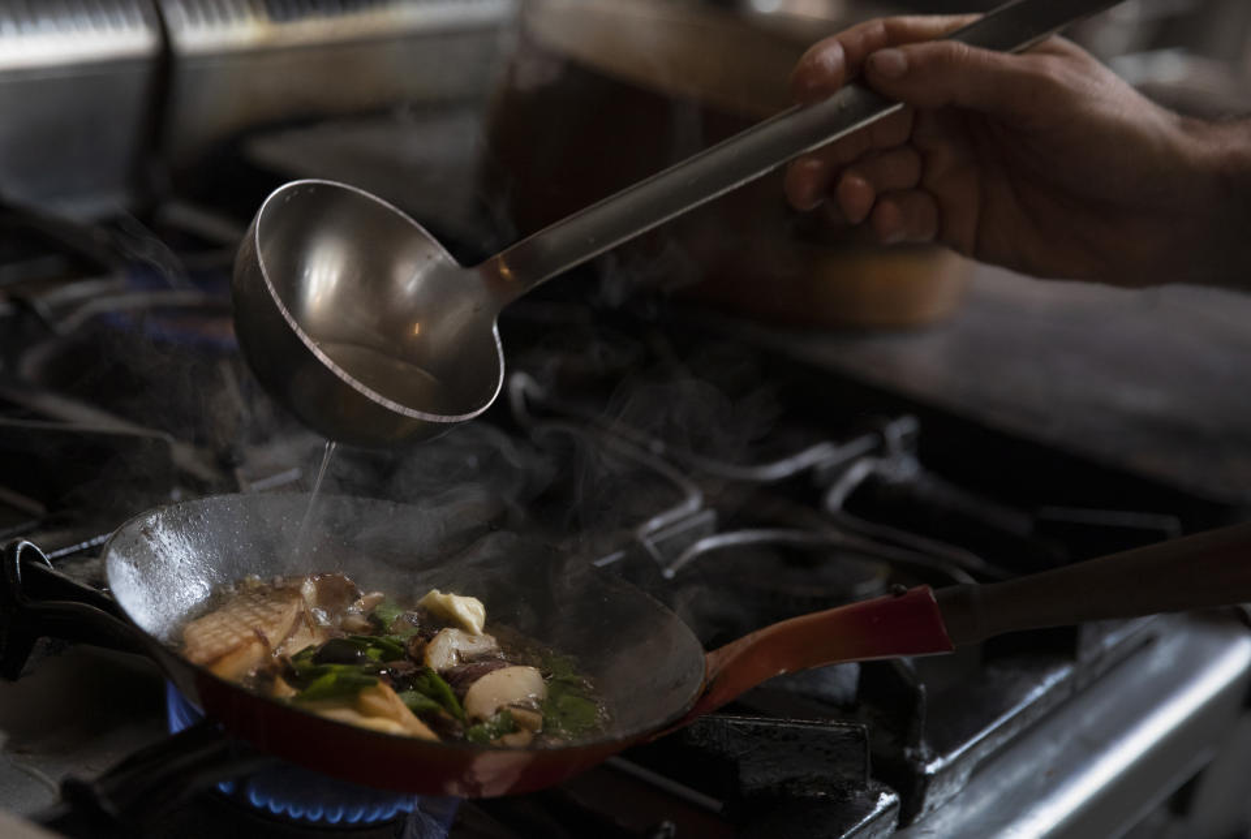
Estimate the distance between the camera and the green vegetable slice near (336, 683). Use centimeters. I'd estimate 63 cm.
Figure out whether the pan rim near (366, 732) or the spot at pixel (425, 257) is nearer the camera. It's the pan rim near (366, 732).
Quick one: depth of the spot at pixel (356, 541), in centimeters? Approximately 73 cm.
Which of the spot at pixel (872, 205) or the spot at pixel (359, 543) is the shorter distance from the camera? The spot at pixel (359, 543) is closer to the camera.
The pan rim near (366, 732) and the green vegetable slice near (336, 683): distance, in centimeters? Just about 5 cm.
need distance the spot at pixel (359, 543) to the spot at pixel (872, 205)
Use centimeters. approx 29 cm
